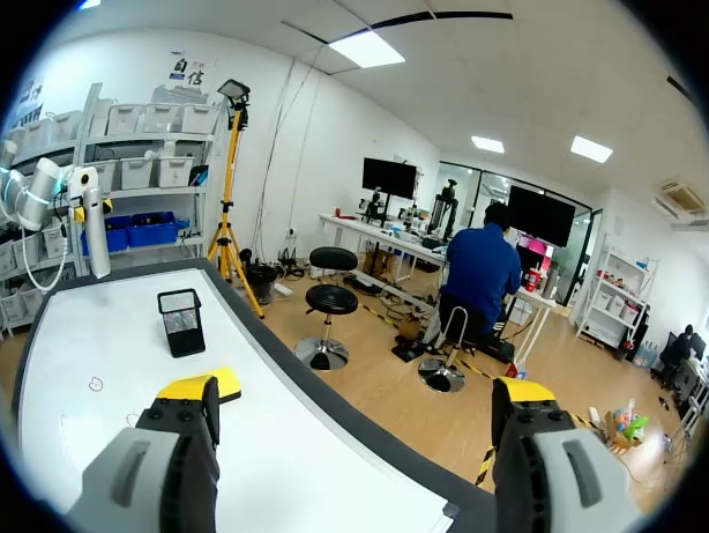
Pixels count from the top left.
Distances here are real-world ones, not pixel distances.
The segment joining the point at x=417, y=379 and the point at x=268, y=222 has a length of 232 centimeters.
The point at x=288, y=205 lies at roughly 287 centimeters from the camera.
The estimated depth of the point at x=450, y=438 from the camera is 104 centimeters.
